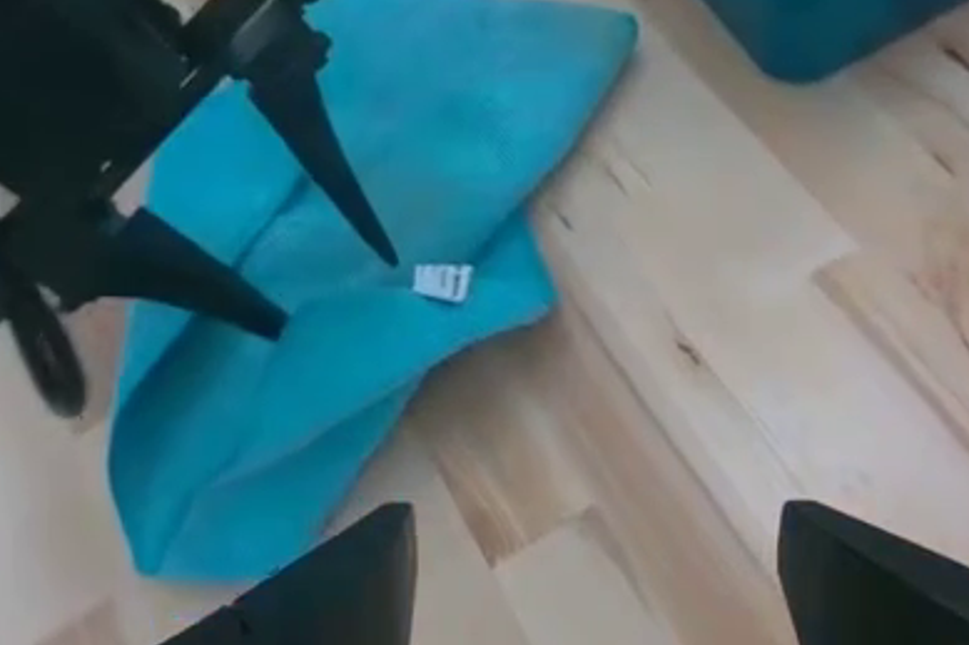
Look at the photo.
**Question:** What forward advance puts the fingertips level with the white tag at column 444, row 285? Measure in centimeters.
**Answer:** Looks like 19.5 centimeters.

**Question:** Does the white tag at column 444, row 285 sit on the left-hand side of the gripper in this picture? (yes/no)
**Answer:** Yes

